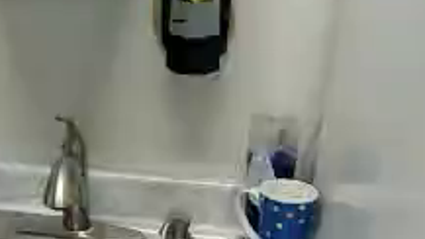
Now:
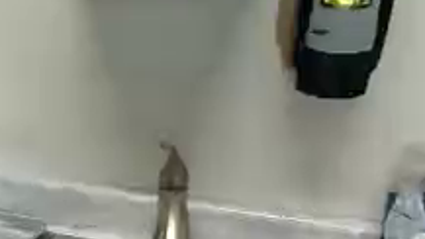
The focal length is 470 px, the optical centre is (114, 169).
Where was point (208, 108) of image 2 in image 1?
[104, 89]
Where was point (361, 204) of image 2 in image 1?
[227, 163]
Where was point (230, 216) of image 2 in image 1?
[126, 181]
